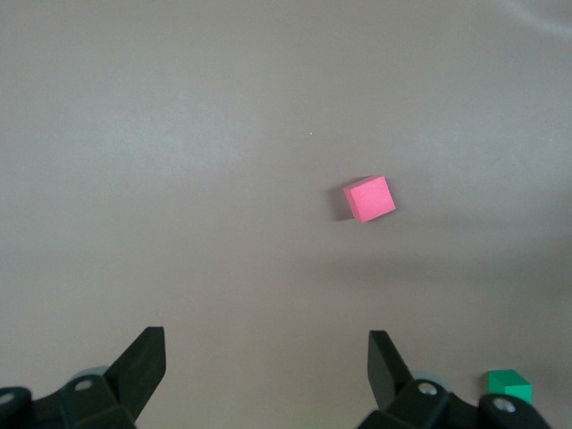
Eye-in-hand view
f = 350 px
**Question:** What depth would a depth sensor at the camera report for pixel 396,242? (Unit: millimetres)
**Answer:** 637 mm.

**Question:** Tell me the distance from the viewpoint to pixel 130,64. (Unit: millimetres)
**Answer:** 585 mm from the camera.

**Question:** Give the 3D distance separating pixel 374,150 and pixel 199,333. (Unit: millimetres)
**Answer:** I get 465 mm.

**Question:** How far is pixel 374,151 from me, looking through this camera? (Unit: millimetres)
**Answer:** About 615 mm from the camera.

**Question:** Pixel 221,189 closer than 300 mm to the lens? (yes/no)
**Answer:** no

